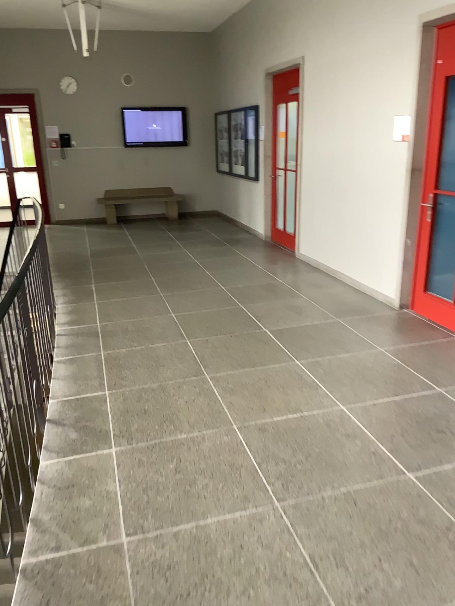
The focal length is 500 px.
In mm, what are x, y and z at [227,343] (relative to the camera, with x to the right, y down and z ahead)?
(8, 381, 4098)

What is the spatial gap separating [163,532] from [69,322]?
2.88m

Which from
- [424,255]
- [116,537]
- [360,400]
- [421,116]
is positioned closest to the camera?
[116,537]

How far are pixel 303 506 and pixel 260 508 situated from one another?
0.19m

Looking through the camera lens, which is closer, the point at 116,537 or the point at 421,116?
the point at 116,537

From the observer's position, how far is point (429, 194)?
13.8ft

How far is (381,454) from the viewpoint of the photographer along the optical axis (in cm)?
263

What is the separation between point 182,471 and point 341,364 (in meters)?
1.59

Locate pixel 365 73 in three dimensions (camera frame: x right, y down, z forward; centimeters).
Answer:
(129, -208, 471)

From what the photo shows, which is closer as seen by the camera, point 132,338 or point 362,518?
point 362,518

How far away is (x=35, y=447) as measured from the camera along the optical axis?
8.60 feet

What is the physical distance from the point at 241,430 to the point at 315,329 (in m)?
1.66

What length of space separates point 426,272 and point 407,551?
286 centimetres

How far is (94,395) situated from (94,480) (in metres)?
0.90

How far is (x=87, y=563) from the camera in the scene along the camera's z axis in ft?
6.57

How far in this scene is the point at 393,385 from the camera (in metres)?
3.34

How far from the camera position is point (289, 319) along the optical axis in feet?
14.9

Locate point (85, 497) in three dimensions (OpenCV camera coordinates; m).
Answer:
(-0.66, 0.94, 2.37)

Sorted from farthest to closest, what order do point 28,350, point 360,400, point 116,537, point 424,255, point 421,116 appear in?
1. point 424,255
2. point 421,116
3. point 360,400
4. point 28,350
5. point 116,537

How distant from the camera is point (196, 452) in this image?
2689 millimetres

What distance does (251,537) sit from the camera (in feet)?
6.95

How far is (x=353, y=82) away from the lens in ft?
16.0

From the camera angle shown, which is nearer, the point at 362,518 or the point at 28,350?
the point at 362,518
